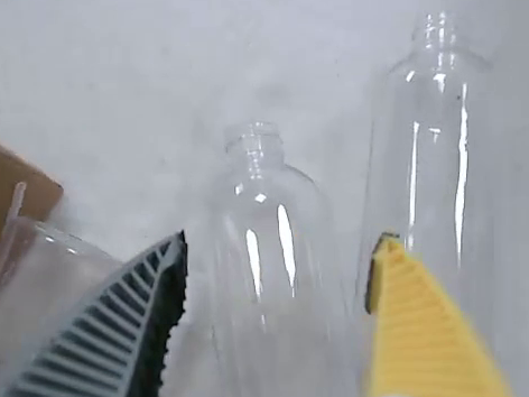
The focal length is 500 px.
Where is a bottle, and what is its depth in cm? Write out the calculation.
Pixel: (278, 308)
Edges: (209, 291), (341, 276)
Span in pixels = sqrt((341 - 209)^2 + (291 - 276)^2) = 133 px
Real span ≈ 5.1 cm
Depth = focal length * real span / span in pixels = 500 * 5.1 / 133 = 19.2 cm
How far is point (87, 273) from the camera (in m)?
0.205
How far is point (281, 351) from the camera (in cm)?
18.5
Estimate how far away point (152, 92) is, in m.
0.230
